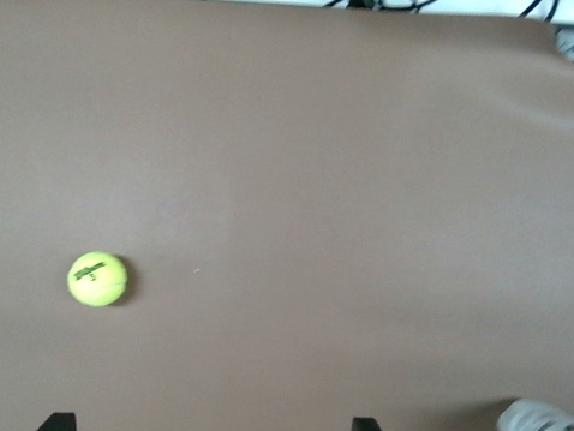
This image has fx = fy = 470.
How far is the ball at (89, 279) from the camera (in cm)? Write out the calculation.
Actual size ≈ 7.1 cm
Endpoints: (67, 279), (126, 279)
Size in pixels = 126 − 67 = 59 px
Depth = focal length × actual size / size in pixels = 470 × 7.1 / 59 = 56.6 cm
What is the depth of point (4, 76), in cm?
62.7
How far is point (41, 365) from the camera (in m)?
0.628
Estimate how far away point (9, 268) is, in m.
0.630
